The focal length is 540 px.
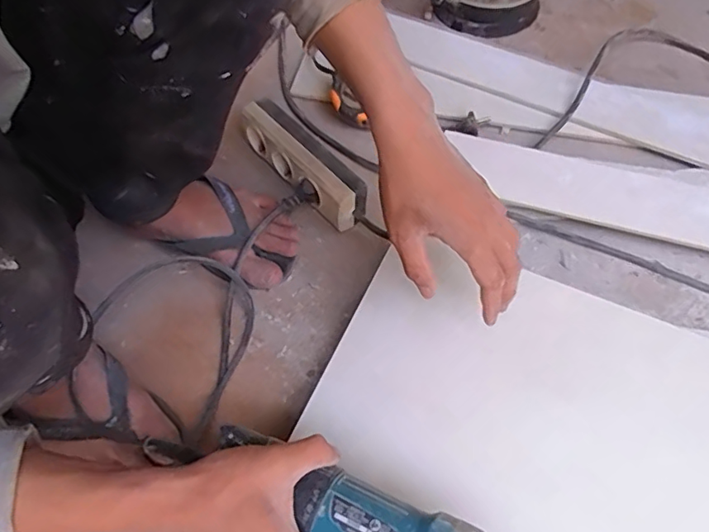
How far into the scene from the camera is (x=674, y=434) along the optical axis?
0.44 metres

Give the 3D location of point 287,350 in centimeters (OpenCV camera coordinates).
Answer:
(-6.9, 8.7, 55.3)

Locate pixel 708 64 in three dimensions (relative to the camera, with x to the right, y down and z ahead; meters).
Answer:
(0.512, -0.291, 0.773)

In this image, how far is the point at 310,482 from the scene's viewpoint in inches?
14.11

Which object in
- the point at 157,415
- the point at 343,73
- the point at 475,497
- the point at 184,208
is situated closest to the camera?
the point at 343,73

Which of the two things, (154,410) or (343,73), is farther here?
(154,410)

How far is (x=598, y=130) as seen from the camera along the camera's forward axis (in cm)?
69.0

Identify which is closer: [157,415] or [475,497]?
[475,497]

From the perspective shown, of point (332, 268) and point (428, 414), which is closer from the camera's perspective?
point (428, 414)

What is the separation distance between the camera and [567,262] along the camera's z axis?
0.60m

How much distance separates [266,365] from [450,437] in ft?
0.65

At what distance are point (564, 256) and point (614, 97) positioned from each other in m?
0.26

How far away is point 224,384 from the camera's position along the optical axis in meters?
0.53

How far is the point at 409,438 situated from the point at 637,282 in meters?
0.32

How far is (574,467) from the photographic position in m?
0.44

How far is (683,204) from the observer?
591 millimetres

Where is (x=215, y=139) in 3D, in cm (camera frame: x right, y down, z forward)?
(-10.7, -9.7, 41.1)

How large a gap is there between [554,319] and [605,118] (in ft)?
1.11

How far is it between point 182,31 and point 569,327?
405mm

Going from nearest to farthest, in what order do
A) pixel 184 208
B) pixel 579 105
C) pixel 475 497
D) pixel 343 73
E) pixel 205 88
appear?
pixel 205 88 < pixel 343 73 < pixel 475 497 < pixel 184 208 < pixel 579 105

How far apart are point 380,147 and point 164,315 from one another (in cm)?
33.2

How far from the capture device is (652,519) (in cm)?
41.1

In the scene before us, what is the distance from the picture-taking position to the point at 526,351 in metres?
0.49
